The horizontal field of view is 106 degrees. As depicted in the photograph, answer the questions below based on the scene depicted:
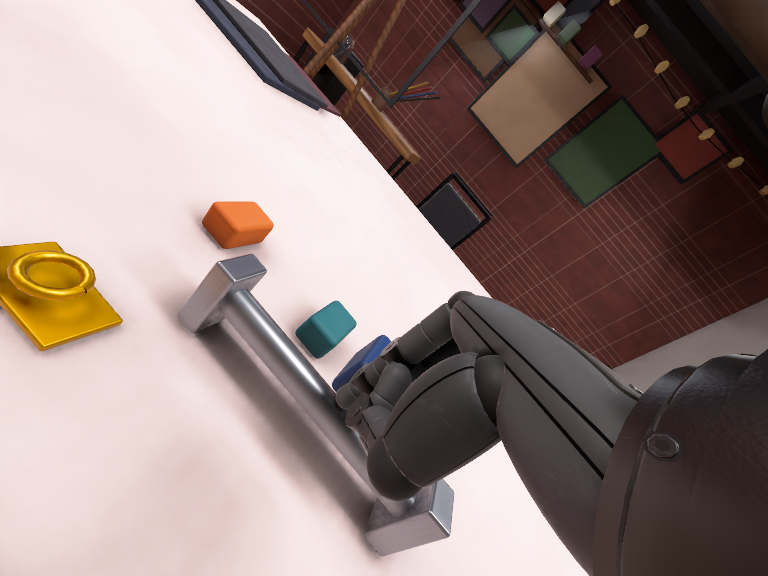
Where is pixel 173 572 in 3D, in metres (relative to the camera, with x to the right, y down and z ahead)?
(-0.107, 0.145, 0.148)

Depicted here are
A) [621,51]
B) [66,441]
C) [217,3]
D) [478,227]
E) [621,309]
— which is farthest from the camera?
[621,309]

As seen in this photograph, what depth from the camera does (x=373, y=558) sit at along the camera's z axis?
0.23m

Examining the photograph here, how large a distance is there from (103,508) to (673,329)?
514.4 centimetres

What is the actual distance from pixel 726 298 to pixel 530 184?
2.58 meters

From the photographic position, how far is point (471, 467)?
0.39 metres

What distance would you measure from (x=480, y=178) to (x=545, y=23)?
163.9 cm

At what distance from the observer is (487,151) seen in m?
3.74

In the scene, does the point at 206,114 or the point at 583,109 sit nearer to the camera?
the point at 206,114

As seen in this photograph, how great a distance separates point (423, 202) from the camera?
216.0 centimetres

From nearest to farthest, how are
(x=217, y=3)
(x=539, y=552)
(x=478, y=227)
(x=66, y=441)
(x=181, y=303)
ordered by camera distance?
1. (x=66, y=441)
2. (x=181, y=303)
3. (x=539, y=552)
4. (x=217, y=3)
5. (x=478, y=227)

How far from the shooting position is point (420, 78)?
147.75 inches

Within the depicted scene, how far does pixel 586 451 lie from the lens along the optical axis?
51mm

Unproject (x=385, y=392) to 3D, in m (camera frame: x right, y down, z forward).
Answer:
(0.001, 0.041, 0.114)

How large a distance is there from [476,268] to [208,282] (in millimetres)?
4243

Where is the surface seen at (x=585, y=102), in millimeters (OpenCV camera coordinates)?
(2240, -2062, 3243)

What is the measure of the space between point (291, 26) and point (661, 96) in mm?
4200

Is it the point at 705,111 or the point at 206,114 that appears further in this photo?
the point at 705,111

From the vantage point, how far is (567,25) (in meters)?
3.05

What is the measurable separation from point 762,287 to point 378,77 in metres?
5.19

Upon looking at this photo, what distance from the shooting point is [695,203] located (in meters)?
3.25

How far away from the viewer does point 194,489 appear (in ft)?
0.57
